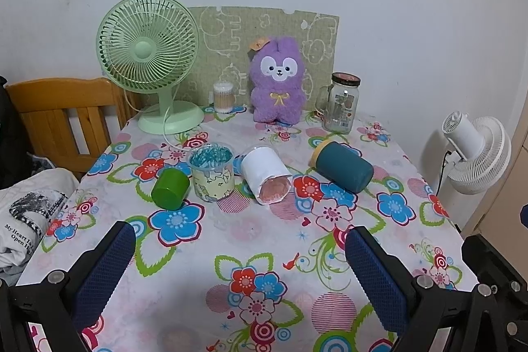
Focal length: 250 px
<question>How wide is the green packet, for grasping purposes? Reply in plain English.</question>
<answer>There isn't a green packet in this view.</answer>
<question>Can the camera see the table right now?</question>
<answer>yep</answer>
